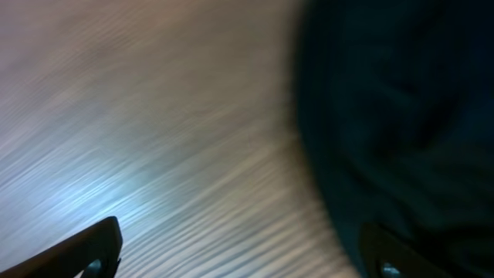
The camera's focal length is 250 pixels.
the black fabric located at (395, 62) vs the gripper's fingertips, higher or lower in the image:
Higher
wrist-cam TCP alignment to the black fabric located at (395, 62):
Right by 4.2 inches, up by 1.8 inches
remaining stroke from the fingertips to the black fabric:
4.4 inches
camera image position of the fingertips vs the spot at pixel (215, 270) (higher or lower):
Higher
